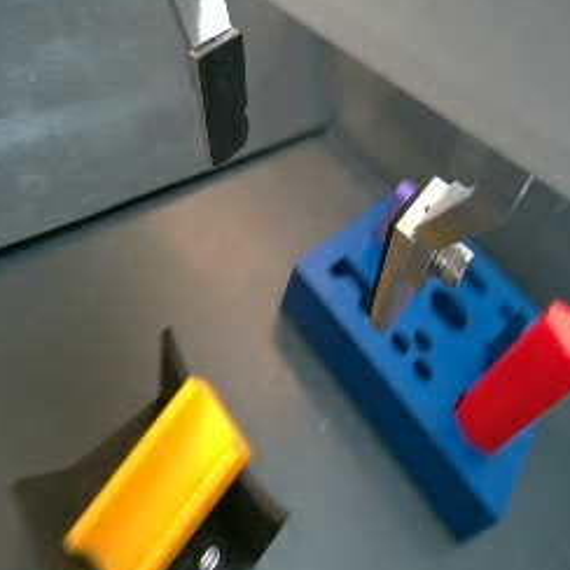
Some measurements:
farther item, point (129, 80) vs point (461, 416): Point (129, 80)
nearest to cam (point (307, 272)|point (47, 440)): Point (47, 440)
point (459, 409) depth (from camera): 0.313 meters
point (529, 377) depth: 0.256 meters
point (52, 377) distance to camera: 0.279 meters
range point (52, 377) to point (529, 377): 0.353 meters
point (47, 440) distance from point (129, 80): 0.281 meters
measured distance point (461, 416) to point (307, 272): 0.164 meters
